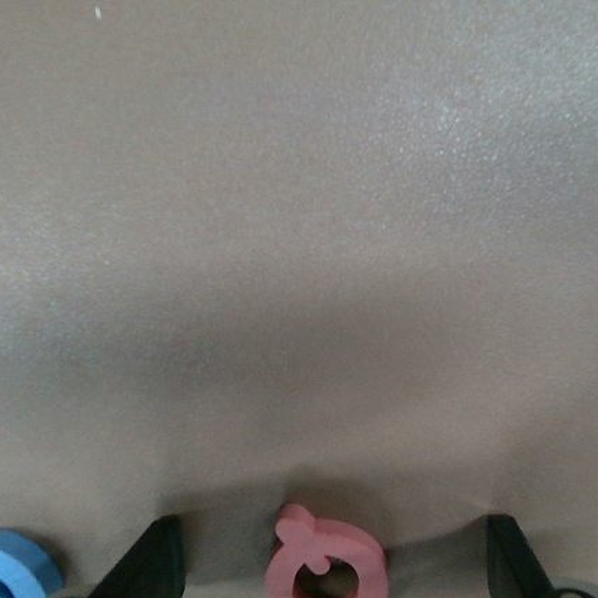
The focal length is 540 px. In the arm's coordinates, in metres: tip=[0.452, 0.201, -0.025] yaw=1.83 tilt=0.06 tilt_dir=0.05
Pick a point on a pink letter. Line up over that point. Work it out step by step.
Pink letter: at (328, 589)
Spot straight below the gripper: (336, 529)
Offset right in the image ≈ -0.001 m
Offset up in the image ≈ -0.008 m
Image right, in the arm's axes = (cos(yaw), sin(yaw)) = (cos(1.83), sin(1.83)) = (-0.256, 0.967)
Image up, in the arm's axes = (-sin(yaw), cos(yaw)) = (-0.967, -0.256)
Move = offset right × image right + offset up × image up = -0.001 × (-0.256, 0.967) + (-0.008) × (-0.967, -0.256) = (0.008, 0.001) m
Target = tip + move = (0.452, 0.201) + (0.008, 0.001) = (0.460, 0.202) m
Distance to move = √(0.008² + 0.001²) = 0.008 m
Lined up to begin with (within 0.02 m)? 0.008 < 0.02, so yes
